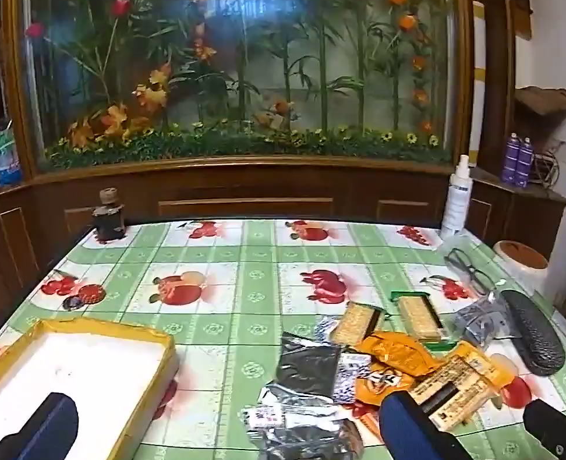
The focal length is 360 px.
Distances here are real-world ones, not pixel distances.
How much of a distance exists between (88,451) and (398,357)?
0.29 m

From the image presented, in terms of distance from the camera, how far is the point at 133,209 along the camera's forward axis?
1.28 m

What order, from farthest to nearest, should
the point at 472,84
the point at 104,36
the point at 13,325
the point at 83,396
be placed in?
the point at 472,84
the point at 104,36
the point at 13,325
the point at 83,396

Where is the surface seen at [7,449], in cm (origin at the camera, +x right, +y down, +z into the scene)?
(-6.5, 5.1, 5.5)

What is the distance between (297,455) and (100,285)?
1.270 ft

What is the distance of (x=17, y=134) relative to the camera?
111.5cm

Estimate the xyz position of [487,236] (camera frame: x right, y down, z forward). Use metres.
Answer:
(0.907, -0.010, 1.405)

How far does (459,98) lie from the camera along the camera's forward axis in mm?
1315

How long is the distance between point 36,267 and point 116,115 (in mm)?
722

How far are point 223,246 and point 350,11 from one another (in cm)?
114.6

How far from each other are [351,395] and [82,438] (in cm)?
23.7

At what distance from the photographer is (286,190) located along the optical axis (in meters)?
1.33

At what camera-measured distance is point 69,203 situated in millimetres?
1236

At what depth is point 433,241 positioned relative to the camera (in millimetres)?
617

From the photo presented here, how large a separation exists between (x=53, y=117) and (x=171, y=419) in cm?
140.3

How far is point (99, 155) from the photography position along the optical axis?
126.3 cm

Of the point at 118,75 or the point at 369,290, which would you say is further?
the point at 118,75

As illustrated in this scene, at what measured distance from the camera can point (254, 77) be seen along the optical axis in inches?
49.63

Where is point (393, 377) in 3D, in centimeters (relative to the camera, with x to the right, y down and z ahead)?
(10.7, 13.1, 30.4)

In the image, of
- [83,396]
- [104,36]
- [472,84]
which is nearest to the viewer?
[83,396]

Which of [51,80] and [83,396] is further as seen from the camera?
[51,80]

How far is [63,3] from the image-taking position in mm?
1021
